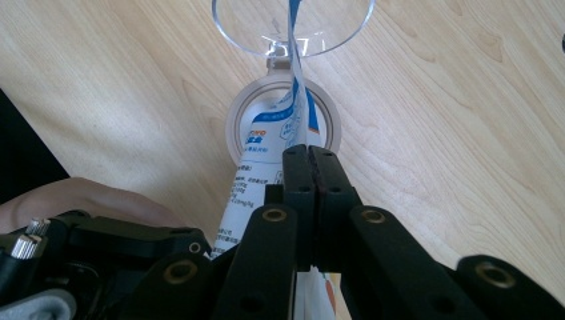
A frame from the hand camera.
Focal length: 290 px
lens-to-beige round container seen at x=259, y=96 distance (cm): 19.6
